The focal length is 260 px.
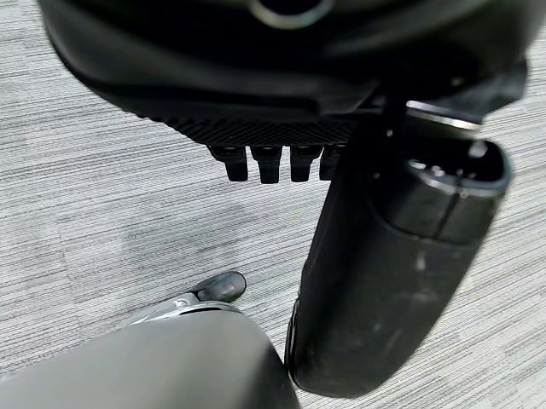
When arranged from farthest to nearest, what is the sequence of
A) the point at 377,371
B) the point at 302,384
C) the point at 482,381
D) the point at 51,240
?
the point at 482,381 → the point at 51,240 → the point at 302,384 → the point at 377,371

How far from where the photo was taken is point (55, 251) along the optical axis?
53.2 centimetres

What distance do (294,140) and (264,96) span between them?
0.096ft

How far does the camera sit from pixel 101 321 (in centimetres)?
52.7

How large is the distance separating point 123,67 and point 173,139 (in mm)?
632

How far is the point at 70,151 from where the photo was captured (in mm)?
565

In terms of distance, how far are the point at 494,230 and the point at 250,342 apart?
91.7 centimetres

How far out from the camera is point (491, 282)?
2.425 feet

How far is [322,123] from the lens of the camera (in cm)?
6.6

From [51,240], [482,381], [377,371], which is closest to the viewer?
[377,371]

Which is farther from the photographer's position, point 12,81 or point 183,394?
point 12,81

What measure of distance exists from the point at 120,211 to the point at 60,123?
0.791ft

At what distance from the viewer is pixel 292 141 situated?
0.275 ft

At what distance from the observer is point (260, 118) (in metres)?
0.06

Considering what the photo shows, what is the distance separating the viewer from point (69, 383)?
6.7 cm

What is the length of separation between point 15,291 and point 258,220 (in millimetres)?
506

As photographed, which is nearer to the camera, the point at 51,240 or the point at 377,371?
the point at 377,371

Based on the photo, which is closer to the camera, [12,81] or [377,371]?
[377,371]

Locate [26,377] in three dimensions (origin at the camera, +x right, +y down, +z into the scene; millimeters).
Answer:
(-70, 44, 67)

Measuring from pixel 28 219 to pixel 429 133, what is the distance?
2.433ft

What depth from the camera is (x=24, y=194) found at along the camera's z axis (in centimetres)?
53.5

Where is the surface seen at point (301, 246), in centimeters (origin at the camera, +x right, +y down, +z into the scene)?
(3.5, 7.6, 62.5)

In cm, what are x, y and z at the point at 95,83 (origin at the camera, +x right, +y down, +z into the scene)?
(-4.0, -2.7, 5.4)
